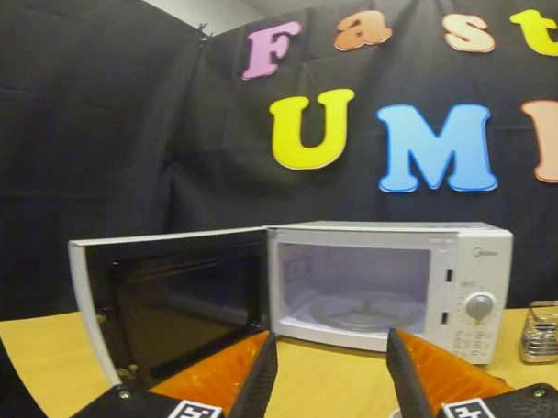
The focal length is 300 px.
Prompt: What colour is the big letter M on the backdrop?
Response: The letter M is blue.

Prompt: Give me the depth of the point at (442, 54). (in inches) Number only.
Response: 30.1

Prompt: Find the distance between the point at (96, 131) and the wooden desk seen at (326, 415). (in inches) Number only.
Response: 46.8

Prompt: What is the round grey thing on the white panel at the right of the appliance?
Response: It is a control knob on the microwave.

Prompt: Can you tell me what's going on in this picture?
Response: A white microwave with its door wide open sits on a wooden surface in front of a black backdrop with colourful letters, with orange and black gripper fingers at the bottom edge.

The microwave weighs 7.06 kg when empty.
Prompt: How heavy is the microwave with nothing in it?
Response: It weighs 7.06 kg when empty.

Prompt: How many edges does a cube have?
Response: Twelve edges

